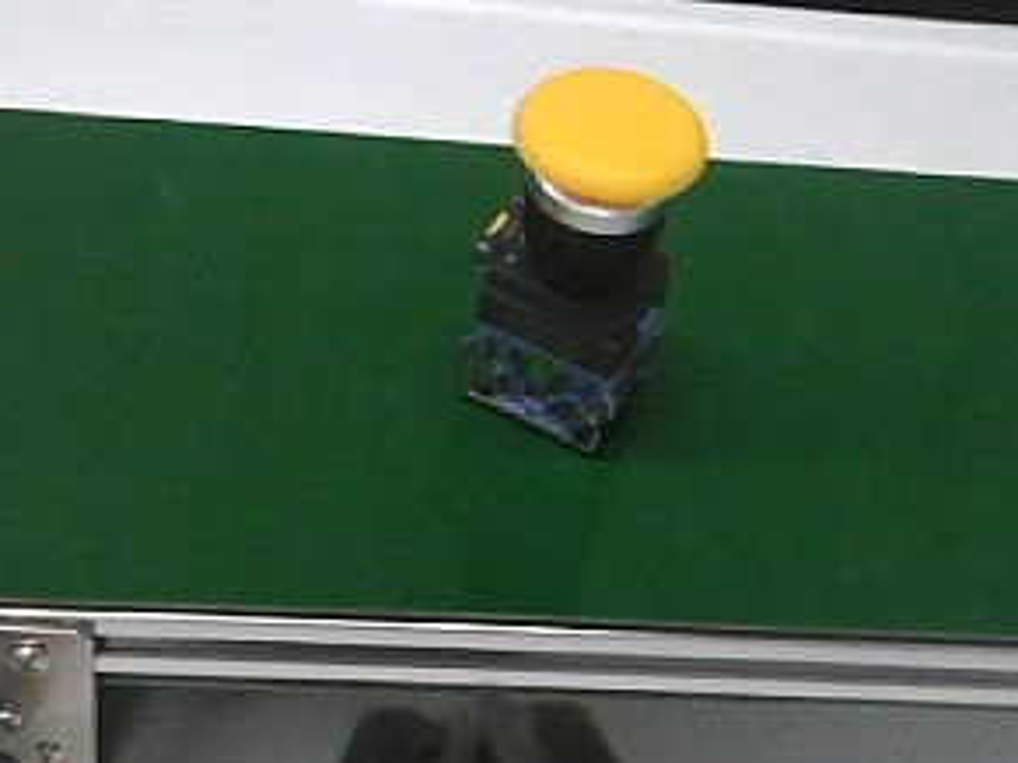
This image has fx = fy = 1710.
The yellow button width, in meters?
About 0.036 m.
